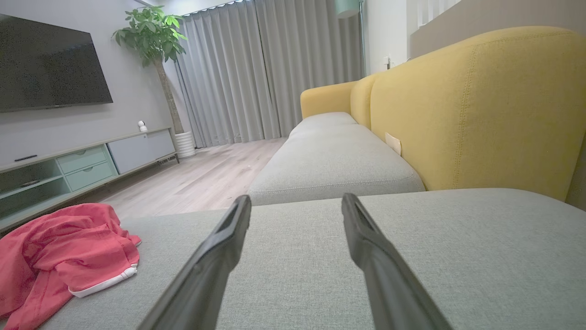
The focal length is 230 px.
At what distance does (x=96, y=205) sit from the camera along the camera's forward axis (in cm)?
41.8

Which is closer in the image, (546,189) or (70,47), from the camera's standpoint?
(546,189)

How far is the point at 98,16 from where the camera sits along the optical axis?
2421 millimetres

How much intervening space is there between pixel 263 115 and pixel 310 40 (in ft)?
4.359

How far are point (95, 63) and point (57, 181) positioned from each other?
1.402m

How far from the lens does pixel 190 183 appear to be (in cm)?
211.8

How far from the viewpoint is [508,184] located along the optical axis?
528 mm

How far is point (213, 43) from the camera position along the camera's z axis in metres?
3.487

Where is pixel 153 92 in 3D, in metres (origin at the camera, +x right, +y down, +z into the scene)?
(-2.016, -1.304, 3.206)

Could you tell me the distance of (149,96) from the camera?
123.33 inches

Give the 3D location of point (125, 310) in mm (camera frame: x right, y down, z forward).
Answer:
(-209, 157, 272)

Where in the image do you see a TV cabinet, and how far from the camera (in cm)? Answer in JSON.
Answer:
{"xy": [83, 160], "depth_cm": 187.2}

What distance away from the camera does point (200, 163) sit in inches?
112.49

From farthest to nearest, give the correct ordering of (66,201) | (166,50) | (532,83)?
(166,50), (66,201), (532,83)

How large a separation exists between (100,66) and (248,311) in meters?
3.236

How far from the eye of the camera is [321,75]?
348.5cm

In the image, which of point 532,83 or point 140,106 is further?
point 140,106

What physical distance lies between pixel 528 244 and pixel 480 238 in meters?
0.053
